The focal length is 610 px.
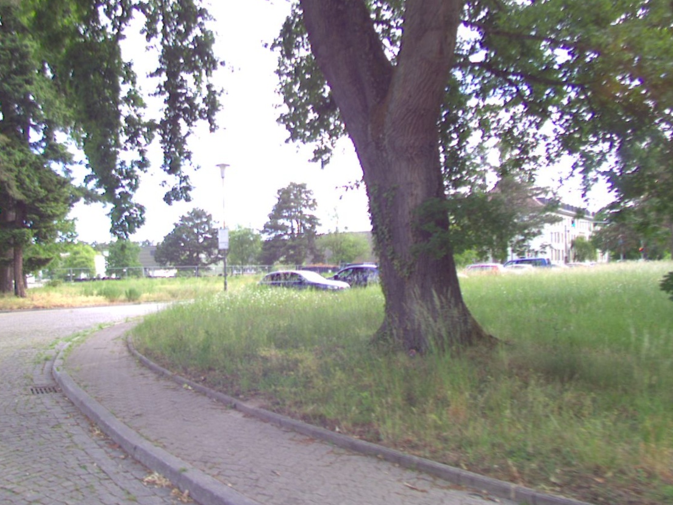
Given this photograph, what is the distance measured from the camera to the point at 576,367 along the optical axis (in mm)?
7454

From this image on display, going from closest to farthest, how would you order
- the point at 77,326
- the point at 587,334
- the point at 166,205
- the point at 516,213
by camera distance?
the point at 516,213 < the point at 587,334 < the point at 166,205 < the point at 77,326

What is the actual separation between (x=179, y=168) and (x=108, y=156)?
152 centimetres

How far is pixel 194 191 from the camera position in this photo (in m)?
12.4

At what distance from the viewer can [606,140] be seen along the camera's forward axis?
8.68m

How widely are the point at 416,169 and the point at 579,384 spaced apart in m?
3.09

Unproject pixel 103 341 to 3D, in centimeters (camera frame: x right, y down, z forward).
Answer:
(-539, 201, 1343)

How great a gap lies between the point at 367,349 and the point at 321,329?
3.25 metres

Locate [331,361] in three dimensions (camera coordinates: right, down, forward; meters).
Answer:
(-0.08, 1.37, 7.93)

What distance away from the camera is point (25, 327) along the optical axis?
17.8 meters

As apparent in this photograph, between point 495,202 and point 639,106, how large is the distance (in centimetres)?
200

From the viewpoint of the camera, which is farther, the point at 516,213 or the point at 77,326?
the point at 77,326

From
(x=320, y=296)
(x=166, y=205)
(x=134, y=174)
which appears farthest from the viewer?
(x=320, y=296)

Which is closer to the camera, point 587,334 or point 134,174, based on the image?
point 587,334

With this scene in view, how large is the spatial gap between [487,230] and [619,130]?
2698 millimetres

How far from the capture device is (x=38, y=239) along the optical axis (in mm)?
27621

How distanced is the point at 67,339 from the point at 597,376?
41.0 feet

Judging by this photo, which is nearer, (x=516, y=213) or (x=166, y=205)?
(x=516, y=213)

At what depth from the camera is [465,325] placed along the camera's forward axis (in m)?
8.50

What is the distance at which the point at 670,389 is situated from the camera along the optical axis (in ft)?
22.9

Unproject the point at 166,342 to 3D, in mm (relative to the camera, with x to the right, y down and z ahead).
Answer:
(-3009, 1551, 10429)

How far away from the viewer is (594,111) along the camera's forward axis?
29.9ft

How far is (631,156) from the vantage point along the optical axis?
8911mm
